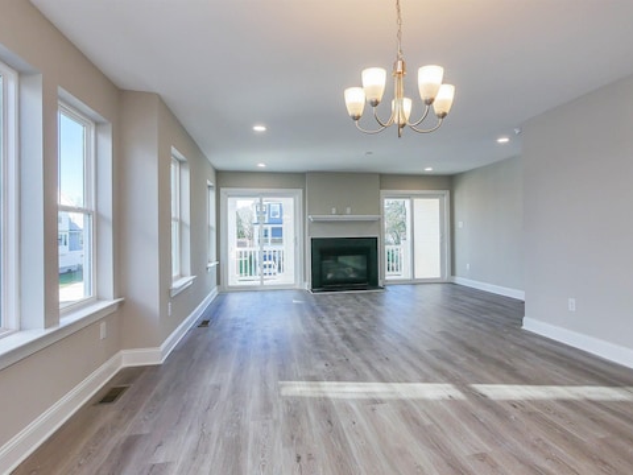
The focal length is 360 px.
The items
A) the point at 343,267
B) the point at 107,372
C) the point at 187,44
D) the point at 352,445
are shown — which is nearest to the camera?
the point at 352,445

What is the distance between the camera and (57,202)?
2.41m

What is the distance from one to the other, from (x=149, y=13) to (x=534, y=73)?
111 inches

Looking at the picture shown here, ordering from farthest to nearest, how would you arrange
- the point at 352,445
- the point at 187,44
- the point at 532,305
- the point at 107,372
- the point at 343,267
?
the point at 343,267 → the point at 532,305 → the point at 107,372 → the point at 187,44 → the point at 352,445

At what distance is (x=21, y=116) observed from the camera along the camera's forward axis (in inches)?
86.6

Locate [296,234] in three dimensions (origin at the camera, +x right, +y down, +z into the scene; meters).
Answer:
(-0.40, -0.07, 7.58)

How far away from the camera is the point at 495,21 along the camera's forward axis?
7.07 feet

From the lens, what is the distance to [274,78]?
300 cm

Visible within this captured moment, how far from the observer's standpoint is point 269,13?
2123 mm

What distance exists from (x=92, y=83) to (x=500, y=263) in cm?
645

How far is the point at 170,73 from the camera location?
2936 mm

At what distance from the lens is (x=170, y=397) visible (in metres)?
2.64

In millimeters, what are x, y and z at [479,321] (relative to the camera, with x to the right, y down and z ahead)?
(2113, 1082, 4609)

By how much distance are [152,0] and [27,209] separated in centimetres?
138

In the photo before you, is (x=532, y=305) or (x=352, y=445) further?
(x=532, y=305)

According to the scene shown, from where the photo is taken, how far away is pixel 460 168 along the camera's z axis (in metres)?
7.12

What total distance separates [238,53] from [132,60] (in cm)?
80

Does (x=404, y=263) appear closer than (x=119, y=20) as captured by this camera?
No

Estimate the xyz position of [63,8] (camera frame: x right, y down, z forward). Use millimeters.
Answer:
(-1417, -1290, 2137)

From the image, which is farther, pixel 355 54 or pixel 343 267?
pixel 343 267

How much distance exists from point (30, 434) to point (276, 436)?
1310 mm

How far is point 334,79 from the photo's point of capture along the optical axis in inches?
118

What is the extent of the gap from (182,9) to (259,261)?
18.7 ft
